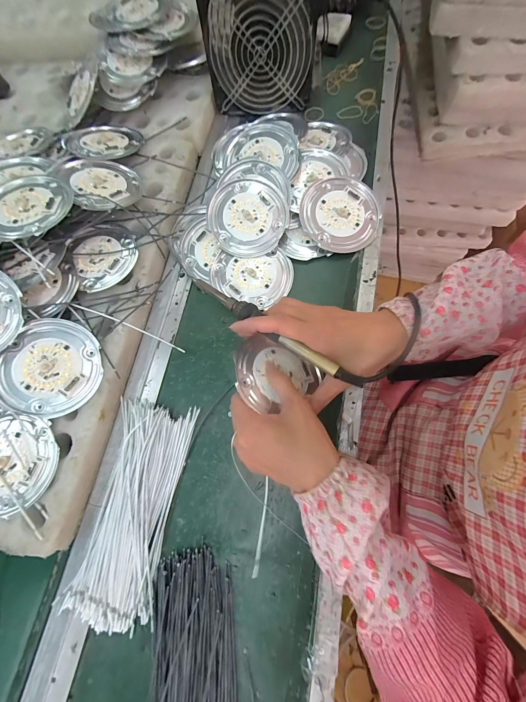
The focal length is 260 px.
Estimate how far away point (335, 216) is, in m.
0.34
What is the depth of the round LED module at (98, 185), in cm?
34.2
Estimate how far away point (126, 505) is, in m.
0.27
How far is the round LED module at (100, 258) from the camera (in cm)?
32.9
